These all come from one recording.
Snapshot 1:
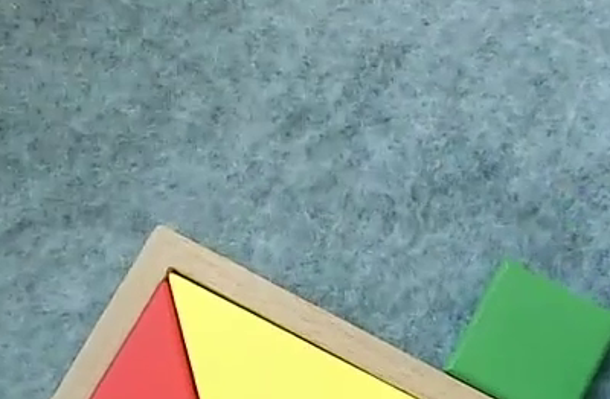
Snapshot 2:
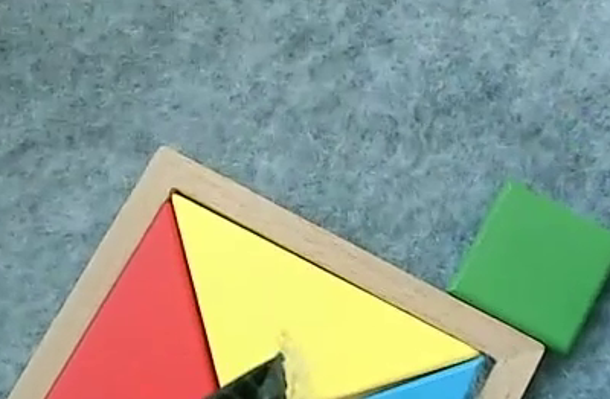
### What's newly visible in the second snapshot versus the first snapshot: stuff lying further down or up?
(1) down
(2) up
1

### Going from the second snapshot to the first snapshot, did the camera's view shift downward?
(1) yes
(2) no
2

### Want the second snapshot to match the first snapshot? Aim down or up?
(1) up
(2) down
1

